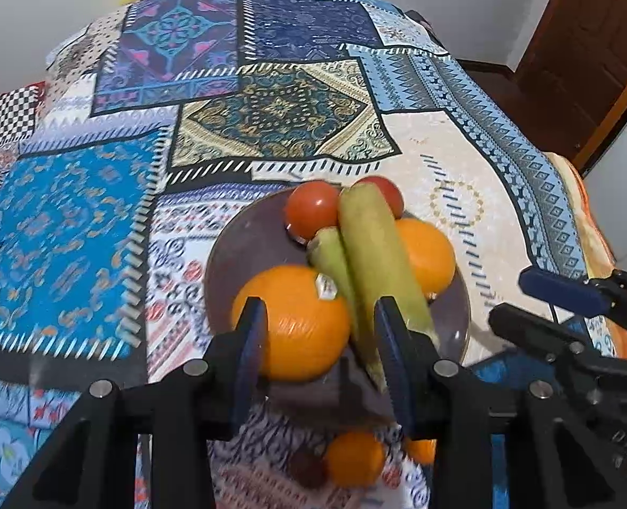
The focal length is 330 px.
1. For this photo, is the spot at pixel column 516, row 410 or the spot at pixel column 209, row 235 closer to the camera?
spot at pixel column 516, row 410
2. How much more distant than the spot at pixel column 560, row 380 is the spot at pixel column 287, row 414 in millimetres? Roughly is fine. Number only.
70
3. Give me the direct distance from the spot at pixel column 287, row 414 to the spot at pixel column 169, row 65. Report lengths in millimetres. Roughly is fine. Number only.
418
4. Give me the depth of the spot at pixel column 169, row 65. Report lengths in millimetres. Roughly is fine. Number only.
349
